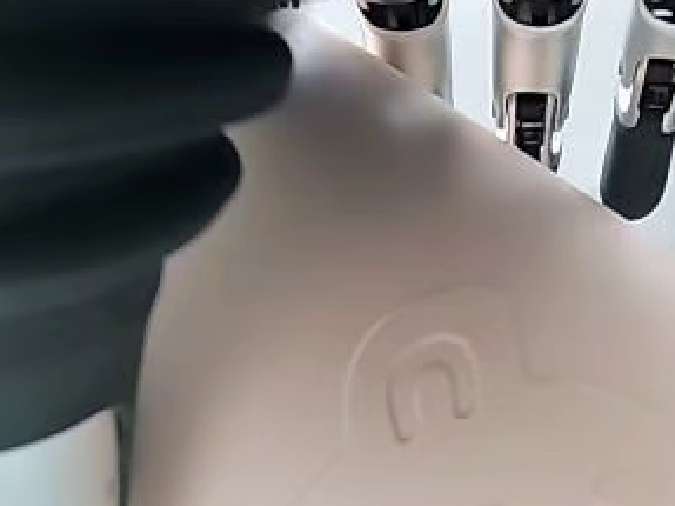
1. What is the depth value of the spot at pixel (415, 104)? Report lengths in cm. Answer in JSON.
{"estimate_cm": 10.7}
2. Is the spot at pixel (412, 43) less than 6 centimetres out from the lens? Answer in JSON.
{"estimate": false}
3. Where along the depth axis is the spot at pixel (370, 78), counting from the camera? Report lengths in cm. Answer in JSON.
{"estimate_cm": 10.7}
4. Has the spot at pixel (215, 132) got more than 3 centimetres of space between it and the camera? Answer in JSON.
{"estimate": true}
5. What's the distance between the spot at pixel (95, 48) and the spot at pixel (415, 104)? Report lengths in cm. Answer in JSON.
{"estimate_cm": 6.1}
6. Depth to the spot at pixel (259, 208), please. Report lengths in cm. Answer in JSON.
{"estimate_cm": 9.8}
